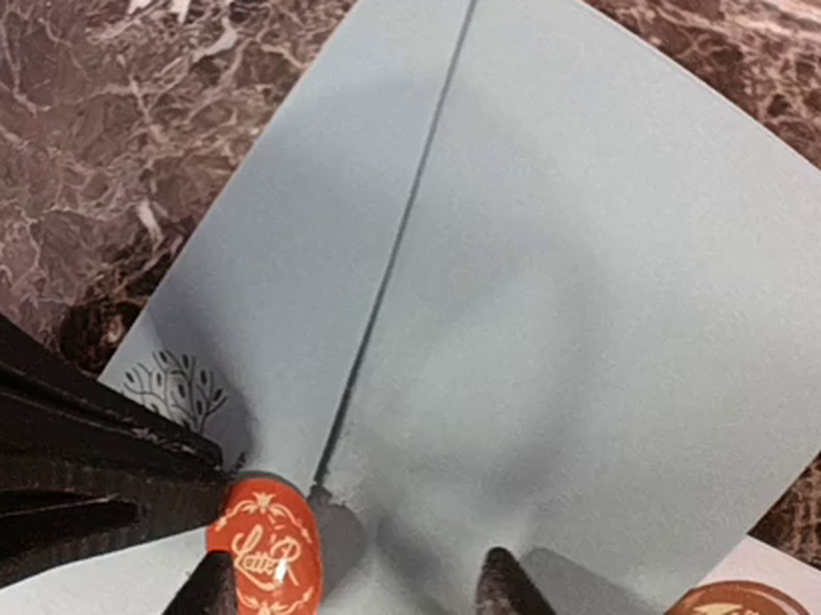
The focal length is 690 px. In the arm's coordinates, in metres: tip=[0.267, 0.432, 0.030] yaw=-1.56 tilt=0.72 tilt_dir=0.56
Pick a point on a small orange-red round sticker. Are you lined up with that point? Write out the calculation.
Small orange-red round sticker: pixel (267, 531)
Spot straight below the gripper: (399, 548)
Error right in the picture ≈ -0.021 m
Error up in the picture ≈ 0.003 m
Picture right, in the arm's axes = (cos(yaw), sin(yaw)) = (cos(-1.56), sin(-1.56)) = (0.011, -1.000)
Picture up, in the arm's axes = (-sin(yaw), cos(yaw)) = (1.000, 0.011)
Move = error right * picture right + error up * picture up = -0.021 * (0.011, -1.000) + 0.003 * (1.000, 0.011) = (0.003, 0.021) m
New position = tip + move = (0.267, 0.432) + (0.003, 0.021) = (0.270, 0.453) m
Distance to move = sqrt(0.003^2 + 0.021^2) = 0.021 m
Lined up (within 0.02 m)? 0.021 >= 0.02, so no
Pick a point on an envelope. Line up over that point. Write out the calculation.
Envelope: pixel (513, 291)
Spot straight below the gripper: (399, 548)
Error right in the picture ≈ 0.019 m
Error up in the picture ≈ 0.044 m
Picture right, in the arm's axes = (cos(yaw), sin(yaw)) = (cos(-1.56), sin(-1.56)) = (0.011, -1.000)
Picture up, in the arm's axes = (-sin(yaw), cos(yaw)) = (1.000, 0.011)
Move = error right * picture right + error up * picture up = 0.019 * (0.011, -1.000) + 0.044 * (1.000, 0.011) = (0.044, -0.019) m
New position = tip + move = (0.267, 0.432) + (0.044, -0.019) = (0.311, 0.413) m
Distance to move = sqrt(0.044^2 + (-0.019)^2) = 0.048 m
Lined up to begin with (within 0.02 m)? 0.048 >= 0.02, so no
